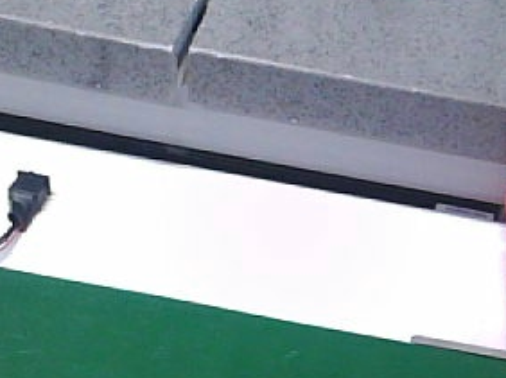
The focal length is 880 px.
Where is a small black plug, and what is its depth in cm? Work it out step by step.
Pixel: (29, 192)
Edge pixels: (11, 221), (40, 173)
Size in the image = √((40 - 11)² + (221 - 173)²) = 56 px
True size ≈ 3.6 cm
Distance = focal length · true size / size in the image = 880 · 3.6 / 56 = 56.6 cm
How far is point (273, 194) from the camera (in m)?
0.581
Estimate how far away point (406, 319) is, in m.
0.514
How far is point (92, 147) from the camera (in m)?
0.600
